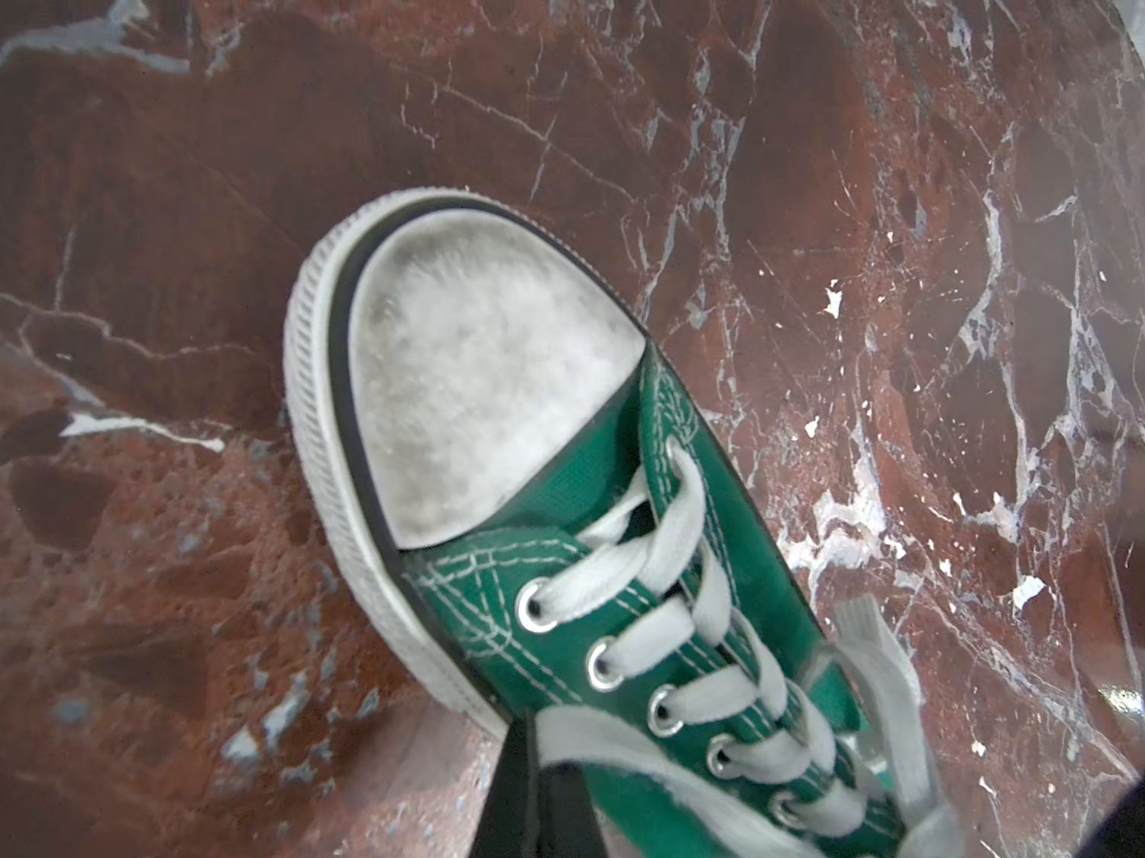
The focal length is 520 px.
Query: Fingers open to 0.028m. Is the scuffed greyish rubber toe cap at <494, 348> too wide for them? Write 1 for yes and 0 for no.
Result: 1
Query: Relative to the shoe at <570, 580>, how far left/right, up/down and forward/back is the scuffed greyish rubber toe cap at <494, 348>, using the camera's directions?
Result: 0.014m left, 0.039m up and 0.000m back
